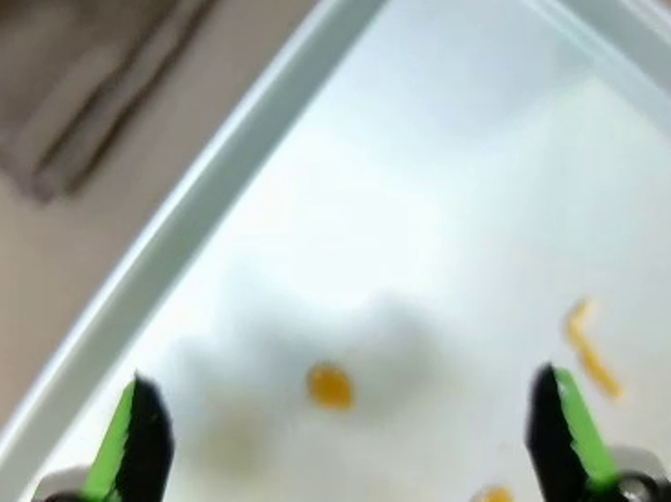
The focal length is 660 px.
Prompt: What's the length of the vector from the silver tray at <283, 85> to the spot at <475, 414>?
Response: about 0.142m

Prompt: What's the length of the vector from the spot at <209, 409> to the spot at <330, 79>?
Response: about 0.129m

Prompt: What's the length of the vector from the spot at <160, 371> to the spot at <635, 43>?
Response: about 0.230m

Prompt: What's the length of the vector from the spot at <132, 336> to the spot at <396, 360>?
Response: about 0.096m

